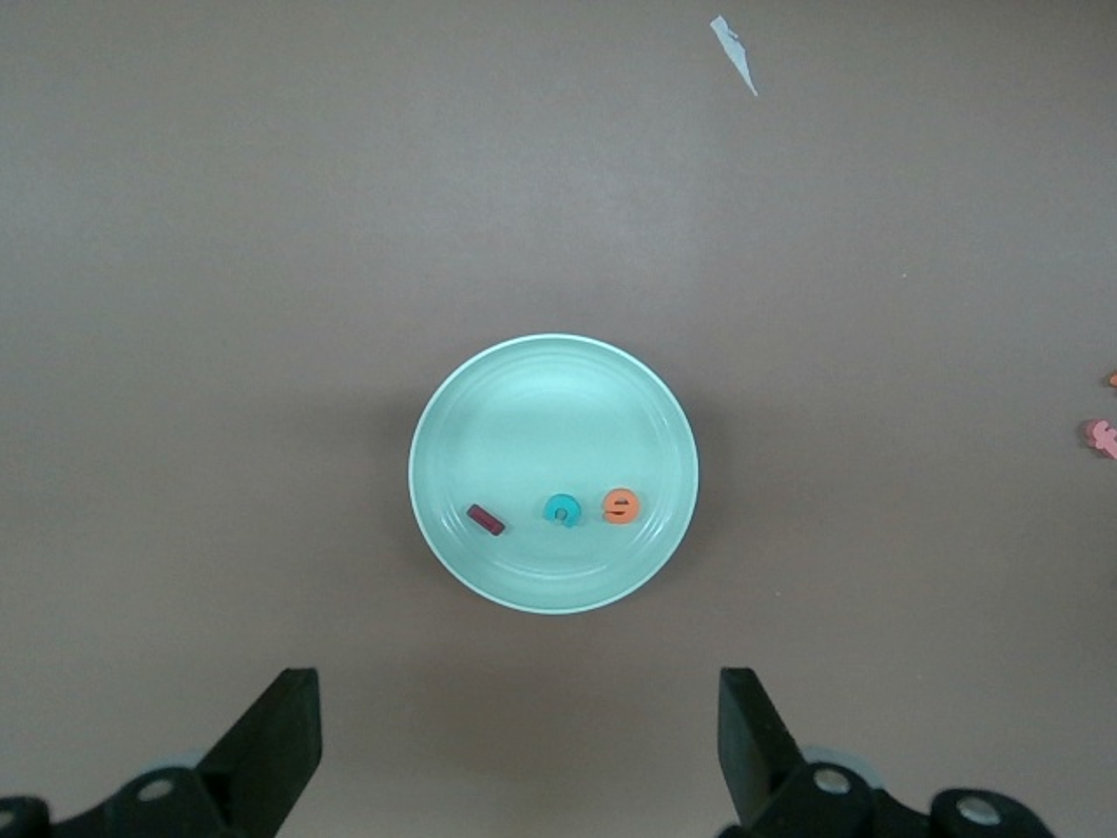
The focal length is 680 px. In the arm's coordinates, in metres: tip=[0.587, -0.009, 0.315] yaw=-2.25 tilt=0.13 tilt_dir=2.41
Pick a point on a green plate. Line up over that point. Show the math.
Green plate: pixel (545, 418)
Where the gripper would land: (551, 415)
Gap right in the image ≈ -0.004 m
Gap up in the image ≈ -0.002 m
Image right, in the arm's axes = (cos(yaw), sin(yaw)) = (cos(-2.25), sin(-2.25)) = (-0.628, -0.778)
Image up, in the arm's axes = (-sin(yaw), cos(yaw)) = (0.778, -0.628)
Move = gap right * image right + gap up * image up = -0.004 * (-0.628, -0.778) + (-0.002) * (0.778, -0.628) = (0.001, 0.004) m
Target = tip + move = (0.587, -0.009) + (0.001, 0.004) = (0.588, -0.005) m
Length of the move = sqrt(0.001^2 + 0.004^2) = 0.004 m
Already lined up (within 0.02 m)? 0.004 < 0.02, so yes
